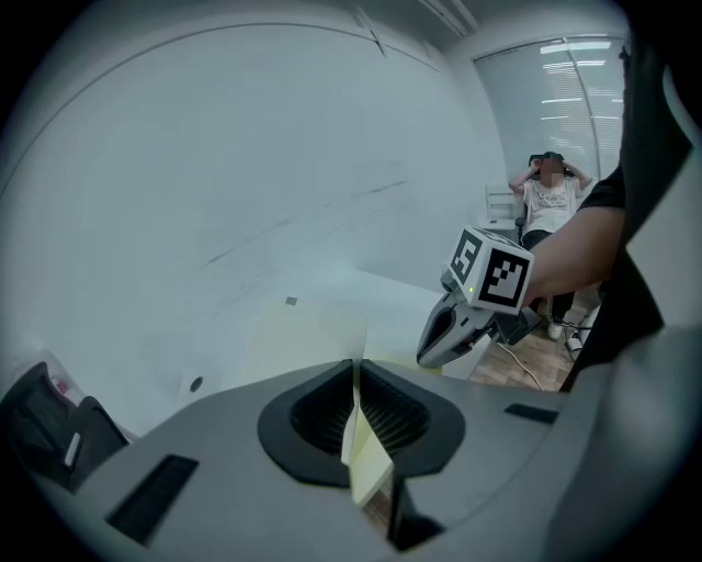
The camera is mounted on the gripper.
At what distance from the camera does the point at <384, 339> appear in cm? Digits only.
39.1
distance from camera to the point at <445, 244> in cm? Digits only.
122.0
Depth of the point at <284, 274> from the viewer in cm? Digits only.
62.5
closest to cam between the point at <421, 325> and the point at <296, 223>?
point at <421, 325>
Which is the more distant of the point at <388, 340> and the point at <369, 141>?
point at <369, 141>
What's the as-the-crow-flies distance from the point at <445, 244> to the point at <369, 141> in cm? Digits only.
94.9
